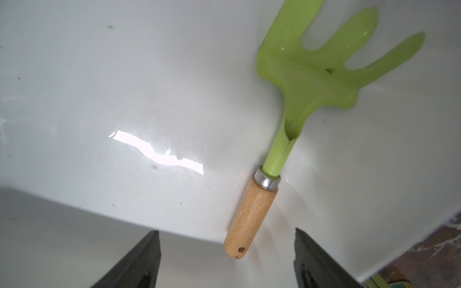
Is the wooden handle small enough across to fit a 5.3 centimetres opening? True or false?

true

Range to the wooden handle?

13 centimetres

